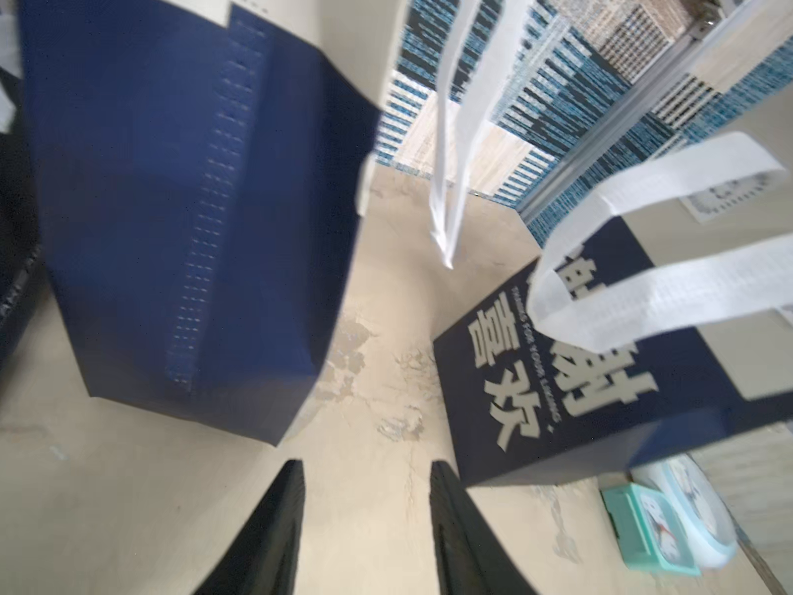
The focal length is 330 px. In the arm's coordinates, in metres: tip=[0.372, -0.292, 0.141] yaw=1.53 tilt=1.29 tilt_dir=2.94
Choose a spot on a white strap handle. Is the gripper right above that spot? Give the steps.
White strap handle: at (735, 286)
Going straight down, the gripper lands at: (255, 550)
Gap right in the picture: about 0.106 m
Gap up in the picture: about 0.053 m
Picture right, in the arm's axes = (cos(yaw), sin(yaw)) = (cos(1.53), sin(1.53)) = (0.041, 0.999)
Picture up, in the arm's axes = (-sin(yaw), cos(yaw)) = (-0.999, 0.041)
Move = gap right * picture right + gap up * picture up = 0.106 * (0.041, 0.999) + 0.053 * (-0.999, 0.041) = (-0.049, 0.108) m
Goal = tip + move = (0.372, -0.292) + (-0.049, 0.108) = (0.323, -0.184) m
Distance to move = sqrt((-0.049)^2 + 0.108^2) = 0.119 m
Lined up (within 0.02 m)? 0.119 >= 0.02, so no
